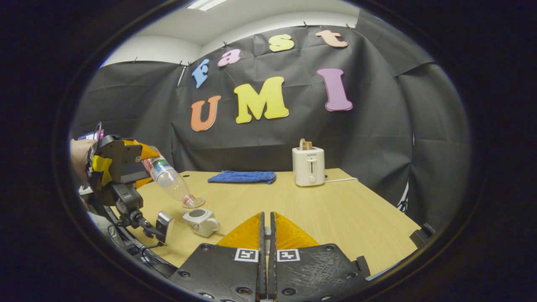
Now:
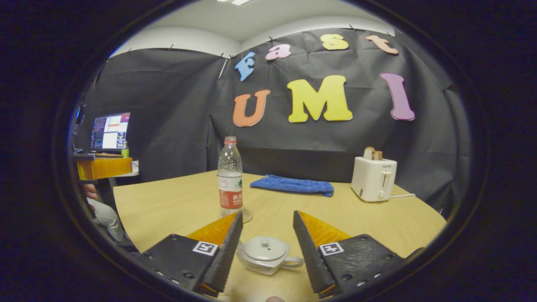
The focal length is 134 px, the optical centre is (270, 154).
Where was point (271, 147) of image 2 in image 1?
[223, 146]
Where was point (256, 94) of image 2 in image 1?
[209, 100]
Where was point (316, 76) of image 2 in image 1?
[258, 79]
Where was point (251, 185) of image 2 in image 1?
[208, 181]
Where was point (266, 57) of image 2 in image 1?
[218, 63]
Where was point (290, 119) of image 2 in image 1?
[237, 120]
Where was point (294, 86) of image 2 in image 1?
[239, 91]
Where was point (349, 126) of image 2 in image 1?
[287, 121]
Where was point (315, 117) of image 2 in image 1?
[257, 117]
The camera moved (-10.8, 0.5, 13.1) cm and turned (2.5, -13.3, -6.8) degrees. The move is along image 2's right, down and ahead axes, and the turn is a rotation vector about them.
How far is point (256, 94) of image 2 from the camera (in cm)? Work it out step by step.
In image 1: (209, 100)
Lens distortion: too large to triangulate
Estimated depth: about 86.4 cm
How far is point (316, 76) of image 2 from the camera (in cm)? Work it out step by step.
In image 1: (258, 79)
Lens distortion: too large to triangulate
Estimated depth: about 62.9 cm
